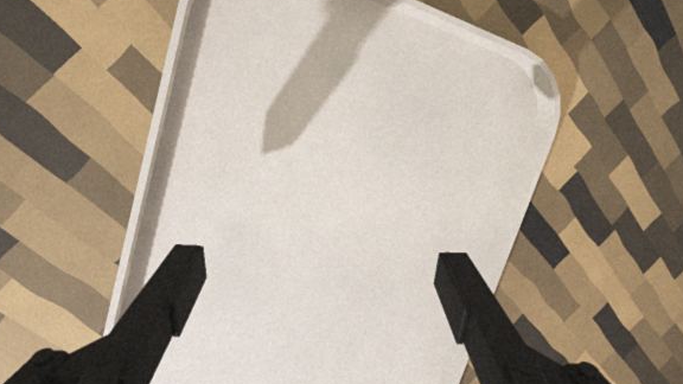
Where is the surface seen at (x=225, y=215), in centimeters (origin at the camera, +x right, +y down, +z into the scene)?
(-5.4, 1.1, 18.4)

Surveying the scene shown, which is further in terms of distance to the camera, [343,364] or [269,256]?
[343,364]

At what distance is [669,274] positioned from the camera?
0.918 feet

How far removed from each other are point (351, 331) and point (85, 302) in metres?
0.13

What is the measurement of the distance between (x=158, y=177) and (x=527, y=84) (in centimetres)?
18.9

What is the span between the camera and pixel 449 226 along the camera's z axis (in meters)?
0.22

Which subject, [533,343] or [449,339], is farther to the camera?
[533,343]

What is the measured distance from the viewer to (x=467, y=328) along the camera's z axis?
124mm

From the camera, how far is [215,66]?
0.17 metres

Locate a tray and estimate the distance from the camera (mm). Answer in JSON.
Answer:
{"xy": [329, 191], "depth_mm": 196}

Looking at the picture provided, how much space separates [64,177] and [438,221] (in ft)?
0.58

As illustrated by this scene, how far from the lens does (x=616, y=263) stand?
0.26 meters

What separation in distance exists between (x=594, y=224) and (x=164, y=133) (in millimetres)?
250

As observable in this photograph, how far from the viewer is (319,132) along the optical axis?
0.616ft

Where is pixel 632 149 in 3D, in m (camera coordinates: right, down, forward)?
(0.175, -0.025, 0.246)

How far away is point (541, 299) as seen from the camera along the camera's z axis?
0.25 meters

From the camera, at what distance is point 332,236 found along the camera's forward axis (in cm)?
20.1
